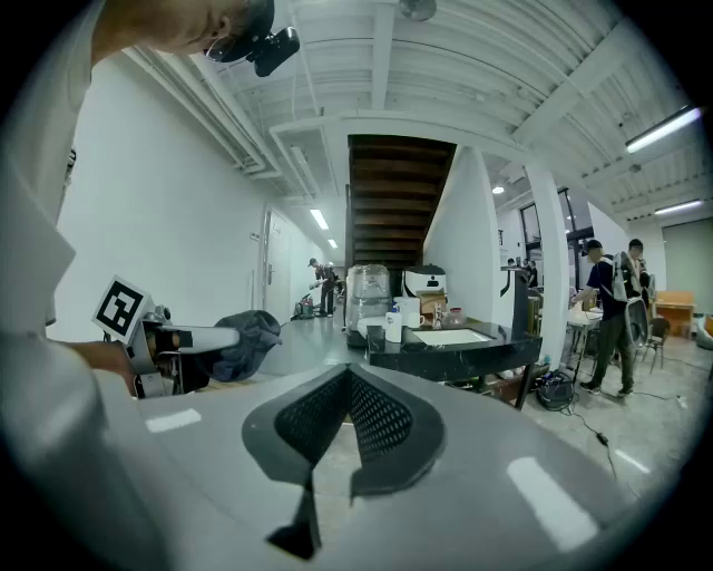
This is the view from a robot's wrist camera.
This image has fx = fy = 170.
nearer of pixel [313, 311] and pixel [199, 248]:
Pixel [199, 248]
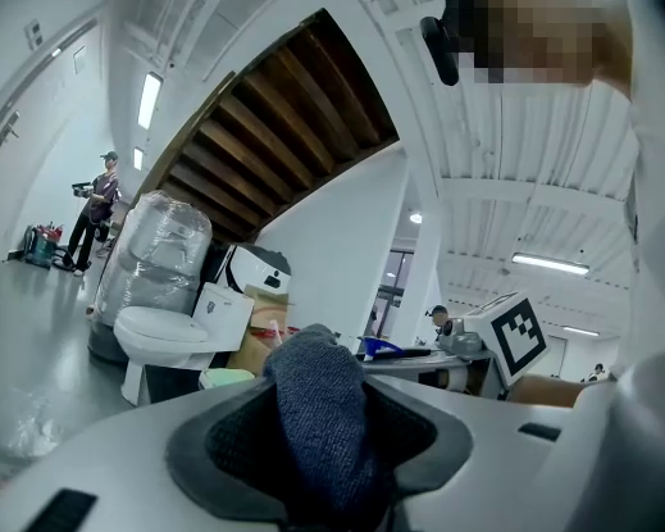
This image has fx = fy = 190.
nearer of pixel [174, 130] and pixel [172, 351]:
Pixel [172, 351]
